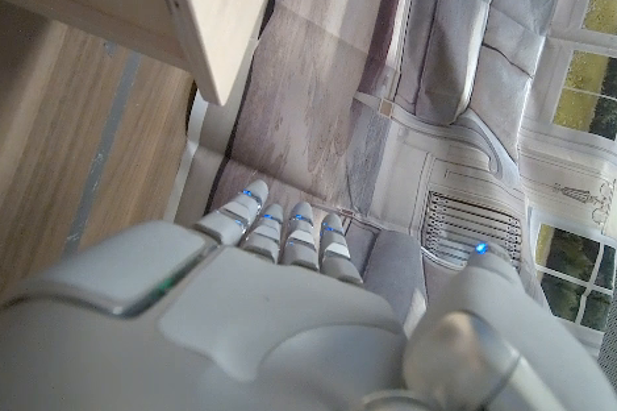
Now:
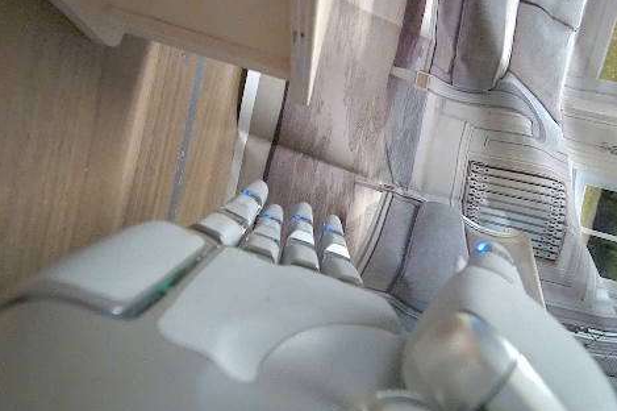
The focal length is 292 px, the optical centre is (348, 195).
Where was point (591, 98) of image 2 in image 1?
[545, 140]
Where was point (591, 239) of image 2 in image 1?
[545, 277]
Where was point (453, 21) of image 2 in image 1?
[418, 55]
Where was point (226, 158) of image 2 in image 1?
[169, 168]
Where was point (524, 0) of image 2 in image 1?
[485, 44]
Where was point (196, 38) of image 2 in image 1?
[81, 13]
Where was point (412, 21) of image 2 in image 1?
[378, 50]
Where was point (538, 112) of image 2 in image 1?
[496, 149]
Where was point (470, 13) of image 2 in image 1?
[435, 50]
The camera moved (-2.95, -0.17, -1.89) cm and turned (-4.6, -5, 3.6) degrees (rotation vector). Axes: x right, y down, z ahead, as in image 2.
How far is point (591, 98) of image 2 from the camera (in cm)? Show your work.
Match in image 1: (545, 140)
Lens distortion: small, but non-square pixels can throw off triangulation
Depth by eye ≈ 59.6 cm
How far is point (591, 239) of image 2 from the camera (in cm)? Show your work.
Match in image 1: (545, 277)
Lens distortion: small
Corrected for the turn = (545, 277) rotated by (4.6, 5, -3.6) degrees = (585, 243)
Shift in x = 585 - 591 = -6 px, too small to triangulate
Depth by eye ≈ 61.5 cm
